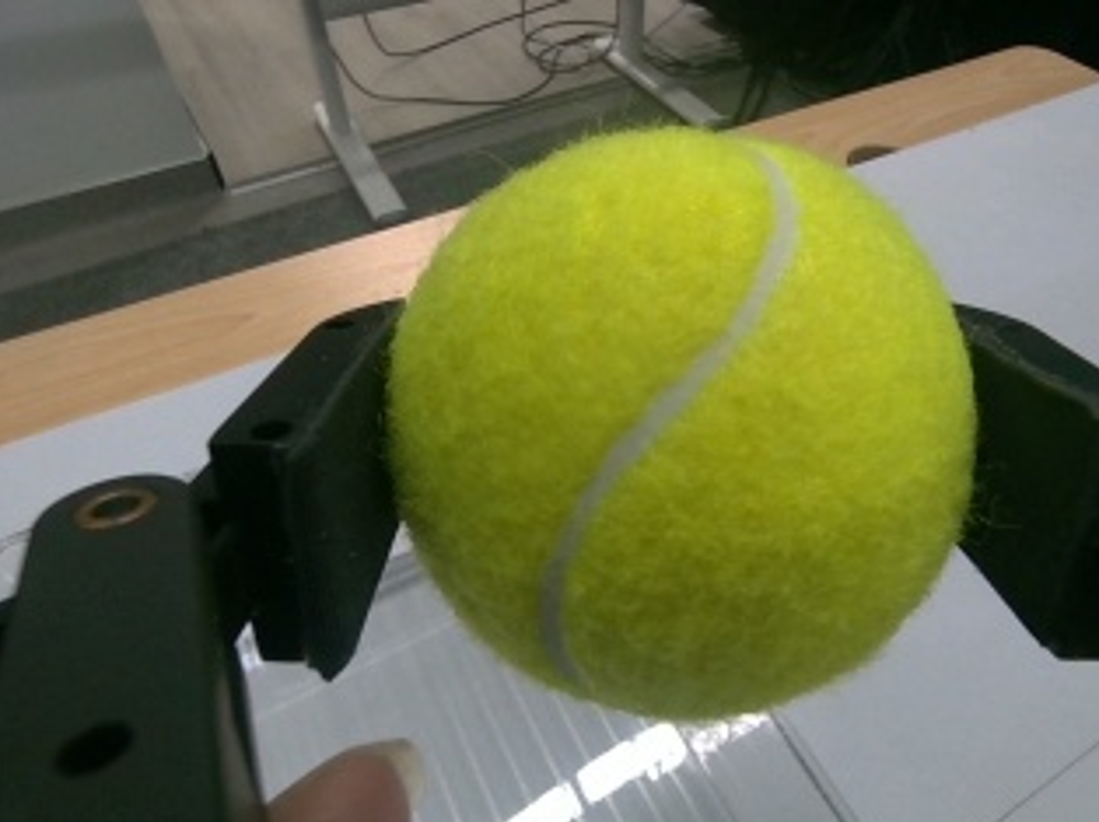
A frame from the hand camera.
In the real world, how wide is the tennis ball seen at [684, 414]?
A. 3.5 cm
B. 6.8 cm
B
